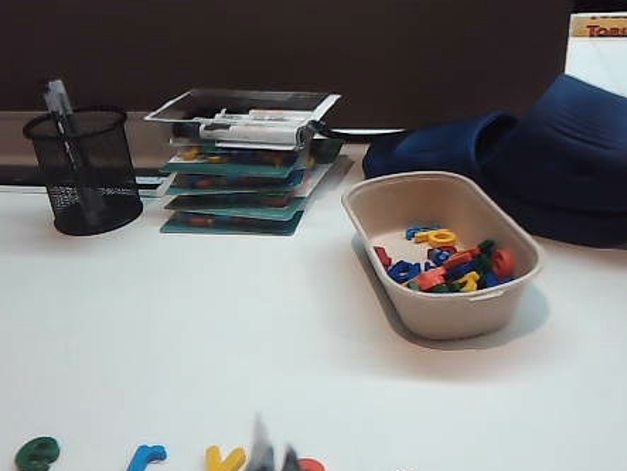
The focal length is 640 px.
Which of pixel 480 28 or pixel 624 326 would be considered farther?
pixel 480 28

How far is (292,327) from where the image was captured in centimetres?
46.1

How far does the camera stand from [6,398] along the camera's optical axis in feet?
1.395

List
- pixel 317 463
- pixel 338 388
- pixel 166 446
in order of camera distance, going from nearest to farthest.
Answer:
pixel 317 463
pixel 166 446
pixel 338 388

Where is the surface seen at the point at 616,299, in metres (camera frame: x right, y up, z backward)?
(0.217, -0.046, -0.458)

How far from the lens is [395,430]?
37.0 centimetres

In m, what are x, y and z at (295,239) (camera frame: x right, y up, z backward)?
(-0.016, -0.004, -0.574)

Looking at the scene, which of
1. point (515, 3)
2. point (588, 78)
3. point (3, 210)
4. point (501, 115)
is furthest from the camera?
point (588, 78)

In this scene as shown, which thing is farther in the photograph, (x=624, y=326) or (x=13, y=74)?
(x=13, y=74)

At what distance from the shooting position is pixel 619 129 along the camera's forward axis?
489 millimetres

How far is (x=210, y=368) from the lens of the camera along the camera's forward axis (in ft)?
1.413

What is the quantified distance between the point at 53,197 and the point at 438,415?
0.424 m

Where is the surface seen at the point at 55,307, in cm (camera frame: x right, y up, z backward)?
(-20.0, -5.6, -51.3)

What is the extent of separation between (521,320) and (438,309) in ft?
0.264

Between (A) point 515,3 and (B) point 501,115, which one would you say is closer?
(B) point 501,115

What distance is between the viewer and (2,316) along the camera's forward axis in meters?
0.509

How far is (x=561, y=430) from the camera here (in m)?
0.359

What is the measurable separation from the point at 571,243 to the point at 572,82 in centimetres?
13.3

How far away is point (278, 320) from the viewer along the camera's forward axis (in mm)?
471

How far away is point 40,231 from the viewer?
0.631m

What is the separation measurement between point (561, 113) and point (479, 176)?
0.083m

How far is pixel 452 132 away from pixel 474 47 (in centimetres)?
13.3

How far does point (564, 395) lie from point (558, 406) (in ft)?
0.035
